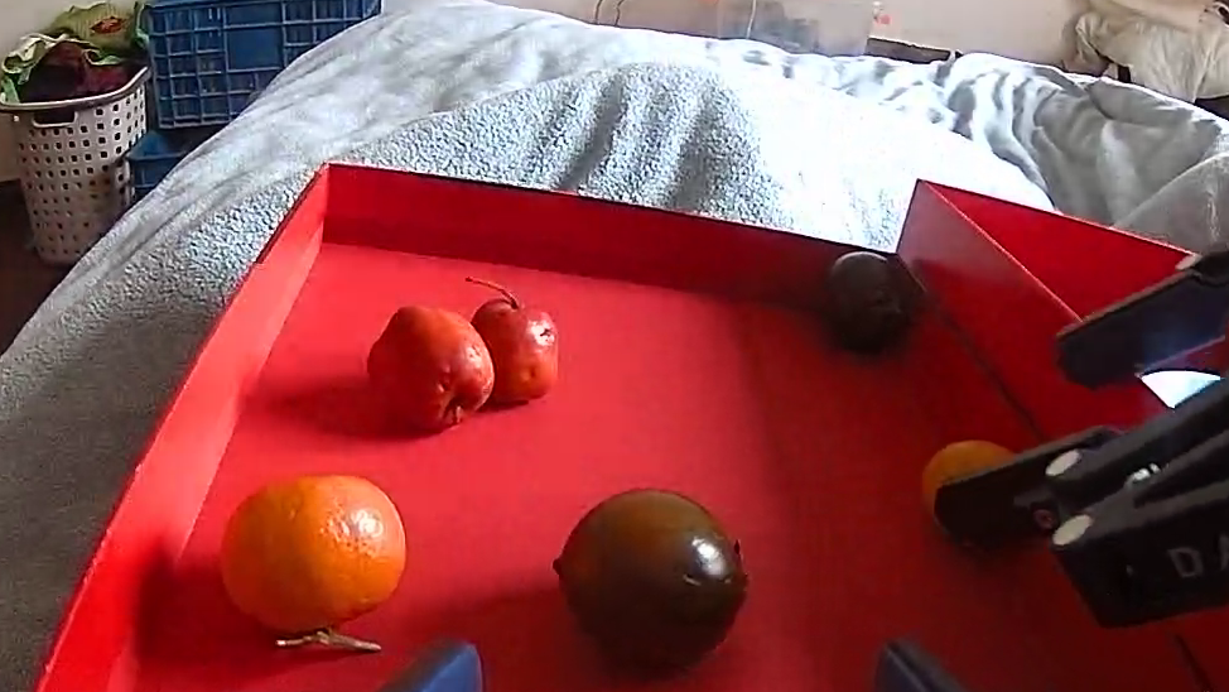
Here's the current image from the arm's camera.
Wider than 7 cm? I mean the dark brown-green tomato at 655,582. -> Nope.
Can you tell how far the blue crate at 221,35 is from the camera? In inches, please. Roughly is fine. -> 59
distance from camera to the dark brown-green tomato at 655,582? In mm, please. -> 197
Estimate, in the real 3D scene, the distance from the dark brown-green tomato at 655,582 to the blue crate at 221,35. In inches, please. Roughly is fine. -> 68
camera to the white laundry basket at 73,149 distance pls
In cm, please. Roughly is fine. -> 143
